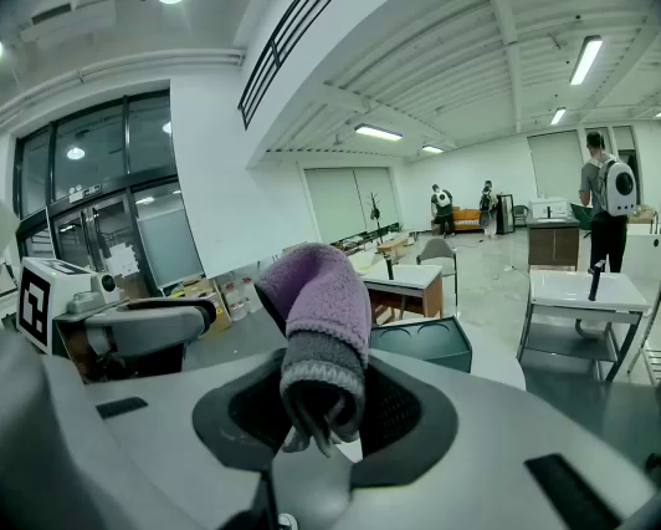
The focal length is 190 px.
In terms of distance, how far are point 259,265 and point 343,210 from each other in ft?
8.670

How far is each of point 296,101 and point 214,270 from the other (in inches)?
108.16

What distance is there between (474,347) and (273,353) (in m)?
0.551

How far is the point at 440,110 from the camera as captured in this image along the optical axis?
251.7 centimetres

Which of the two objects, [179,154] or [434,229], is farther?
[434,229]

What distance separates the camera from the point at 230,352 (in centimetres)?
179.0

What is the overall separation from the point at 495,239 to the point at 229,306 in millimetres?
5819

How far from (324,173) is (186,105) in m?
3.254

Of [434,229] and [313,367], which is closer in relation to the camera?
[313,367]

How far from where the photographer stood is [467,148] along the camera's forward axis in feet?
13.029

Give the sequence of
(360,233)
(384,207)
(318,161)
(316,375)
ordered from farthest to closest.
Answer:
(384,207) > (360,233) > (318,161) > (316,375)

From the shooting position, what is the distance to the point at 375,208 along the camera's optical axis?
4788 mm

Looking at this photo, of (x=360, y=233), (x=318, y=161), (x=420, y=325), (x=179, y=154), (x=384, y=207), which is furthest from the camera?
(x=384, y=207)

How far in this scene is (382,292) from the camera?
185.3 cm

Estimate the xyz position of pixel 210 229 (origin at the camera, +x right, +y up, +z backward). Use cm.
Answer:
(-200.9, 58.2, -278.8)

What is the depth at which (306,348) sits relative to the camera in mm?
75

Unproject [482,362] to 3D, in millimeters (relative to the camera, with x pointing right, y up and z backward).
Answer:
(369, -240, -357)

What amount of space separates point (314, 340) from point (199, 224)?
344.0cm

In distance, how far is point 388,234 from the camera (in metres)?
5.620

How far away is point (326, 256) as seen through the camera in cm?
11.5

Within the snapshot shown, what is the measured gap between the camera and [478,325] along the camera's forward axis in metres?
1.632

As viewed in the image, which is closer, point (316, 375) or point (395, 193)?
point (316, 375)

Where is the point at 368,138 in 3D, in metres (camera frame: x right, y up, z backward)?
(0.833, 2.727, -3.548)
